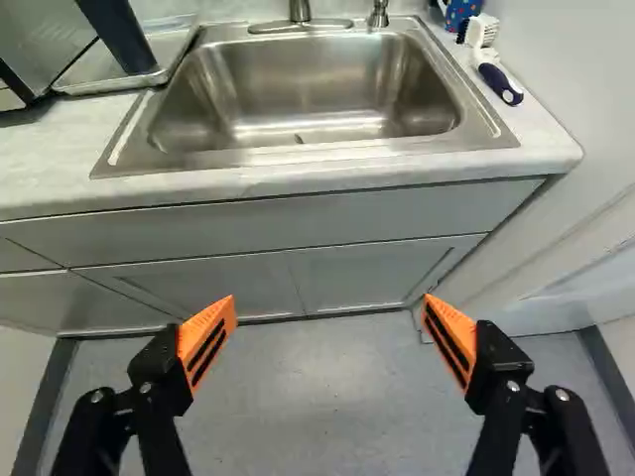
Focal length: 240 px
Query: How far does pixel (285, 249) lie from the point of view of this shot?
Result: 497 mm
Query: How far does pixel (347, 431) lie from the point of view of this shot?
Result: 874 mm
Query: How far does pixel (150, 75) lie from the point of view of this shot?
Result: 436 mm
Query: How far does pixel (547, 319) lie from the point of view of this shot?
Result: 698 mm
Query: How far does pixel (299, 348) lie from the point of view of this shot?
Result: 1009 mm
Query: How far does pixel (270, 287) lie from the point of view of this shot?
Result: 689 mm
